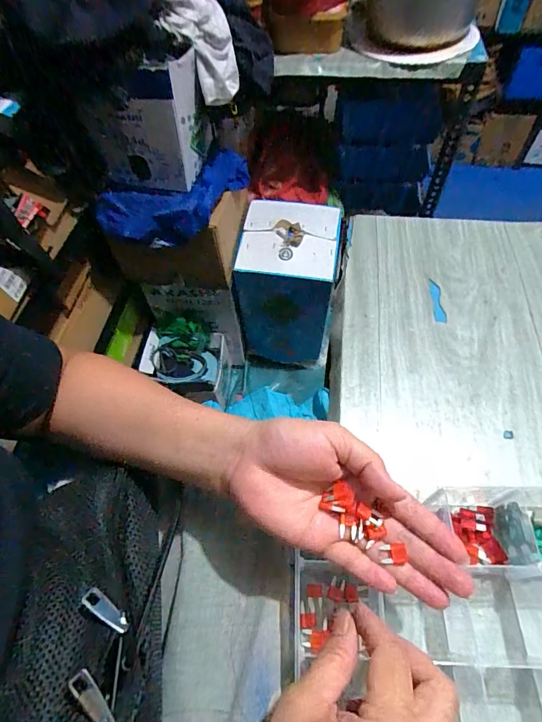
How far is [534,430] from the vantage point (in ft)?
1.247

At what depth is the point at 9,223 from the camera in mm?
616

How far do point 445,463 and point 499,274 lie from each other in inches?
10.39

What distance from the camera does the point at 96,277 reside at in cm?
100.3

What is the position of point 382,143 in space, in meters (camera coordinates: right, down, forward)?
(0.281, -0.550, 1.017)

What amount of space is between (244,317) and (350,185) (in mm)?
476

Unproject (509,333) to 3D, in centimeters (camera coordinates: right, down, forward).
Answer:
(25.9, -3.0, 43.8)

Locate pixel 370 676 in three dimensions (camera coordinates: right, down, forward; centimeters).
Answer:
(4.7, 15.0, 19.1)

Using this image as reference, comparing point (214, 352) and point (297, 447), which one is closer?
point (297, 447)

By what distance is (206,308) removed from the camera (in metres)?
1.119

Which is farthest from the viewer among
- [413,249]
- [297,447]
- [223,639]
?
[413,249]

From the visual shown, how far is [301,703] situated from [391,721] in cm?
4.4

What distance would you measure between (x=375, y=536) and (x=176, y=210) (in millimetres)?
757

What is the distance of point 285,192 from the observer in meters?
1.095

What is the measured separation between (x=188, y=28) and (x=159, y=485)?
28.45 inches

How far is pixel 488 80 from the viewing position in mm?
1650

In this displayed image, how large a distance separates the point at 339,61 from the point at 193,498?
0.926 m

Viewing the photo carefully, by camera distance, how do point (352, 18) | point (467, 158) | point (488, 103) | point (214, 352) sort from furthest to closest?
1. point (467, 158)
2. point (488, 103)
3. point (214, 352)
4. point (352, 18)

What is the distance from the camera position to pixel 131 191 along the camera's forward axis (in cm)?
83.0

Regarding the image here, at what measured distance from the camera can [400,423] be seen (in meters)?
0.388

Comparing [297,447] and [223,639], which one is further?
[223,639]

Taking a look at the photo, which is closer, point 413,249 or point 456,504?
point 456,504

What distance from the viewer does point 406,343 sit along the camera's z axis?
0.440 m
